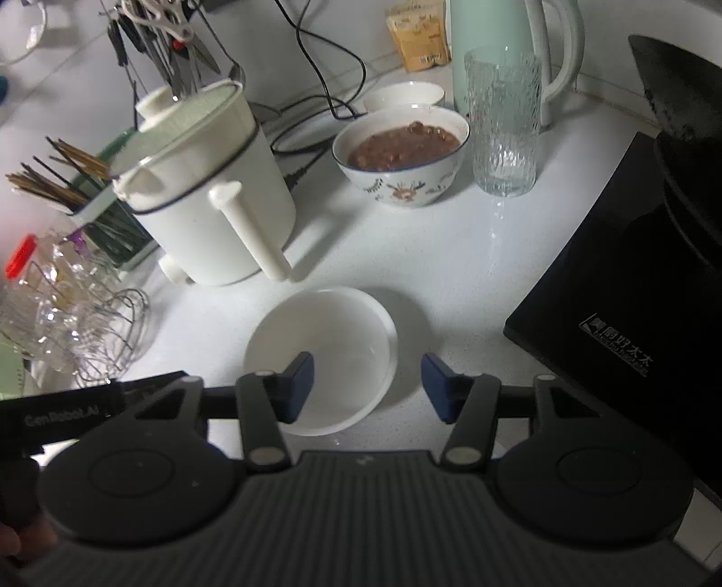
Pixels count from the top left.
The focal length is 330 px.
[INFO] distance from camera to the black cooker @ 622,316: 8.7 in
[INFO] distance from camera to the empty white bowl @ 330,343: 11.3 in
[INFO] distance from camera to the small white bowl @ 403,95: 17.7 in
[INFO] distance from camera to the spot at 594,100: 18.2 in
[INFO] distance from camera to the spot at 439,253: 12.7 in
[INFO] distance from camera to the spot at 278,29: 18.9 in
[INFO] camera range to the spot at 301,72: 22.1 in
